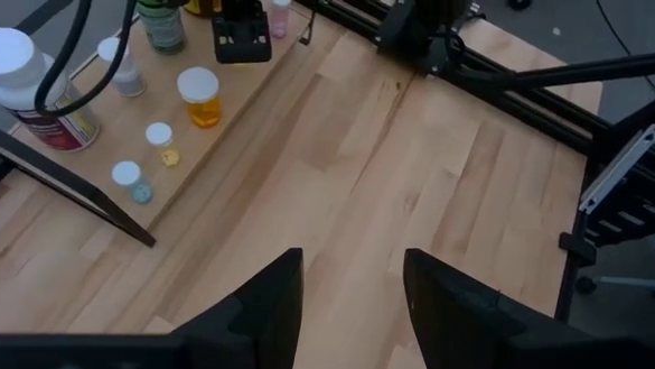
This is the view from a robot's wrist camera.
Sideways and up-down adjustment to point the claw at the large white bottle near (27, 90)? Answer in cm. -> left: 28.7 centimetres, up: 4.2 centimetres
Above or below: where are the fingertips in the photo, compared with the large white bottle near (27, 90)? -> below
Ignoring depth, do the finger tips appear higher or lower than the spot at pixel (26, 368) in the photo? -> higher
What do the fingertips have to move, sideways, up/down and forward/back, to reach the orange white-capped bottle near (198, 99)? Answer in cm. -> left: 15.4 centimetres, up: 2.9 centimetres, forward: 32.6 centimetres
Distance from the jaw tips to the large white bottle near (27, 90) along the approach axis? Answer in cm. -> 25.0 centimetres
